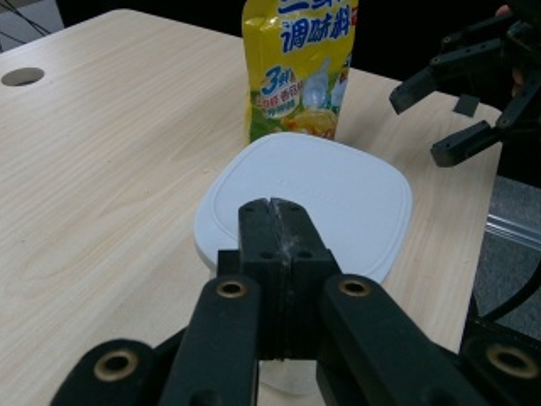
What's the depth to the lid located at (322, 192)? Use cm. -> It's 14.2 cm away.
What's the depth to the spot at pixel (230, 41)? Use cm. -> It's 53.9 cm away.
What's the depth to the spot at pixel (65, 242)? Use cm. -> It's 25.9 cm away.
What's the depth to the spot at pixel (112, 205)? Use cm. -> It's 28.9 cm away.
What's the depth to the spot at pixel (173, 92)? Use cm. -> It's 42.2 cm away.
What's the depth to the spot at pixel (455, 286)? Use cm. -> It's 26.4 cm away.
